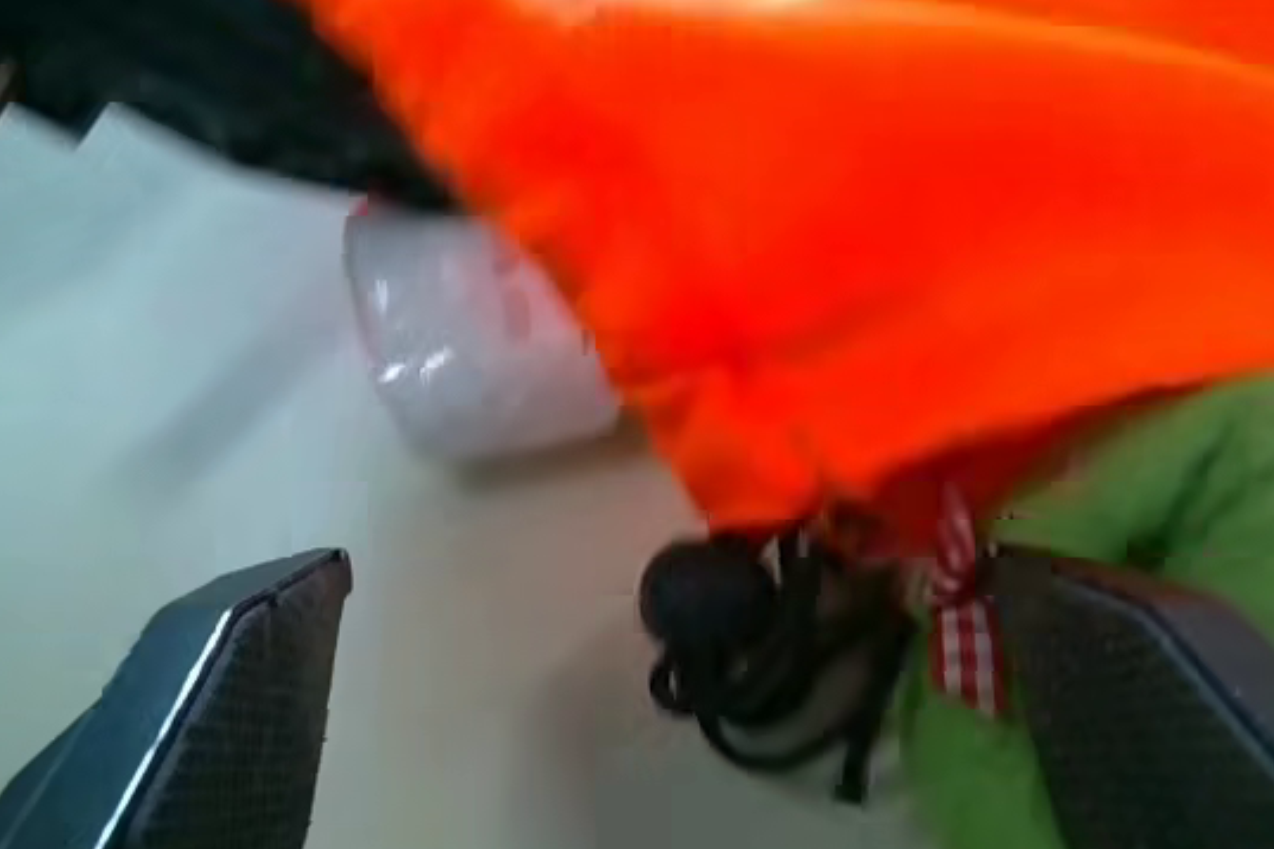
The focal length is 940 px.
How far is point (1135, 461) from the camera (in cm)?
9.5
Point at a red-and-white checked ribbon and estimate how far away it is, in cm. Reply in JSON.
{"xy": [966, 643], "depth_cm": 9.8}
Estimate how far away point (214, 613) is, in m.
0.075
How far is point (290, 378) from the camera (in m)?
0.170
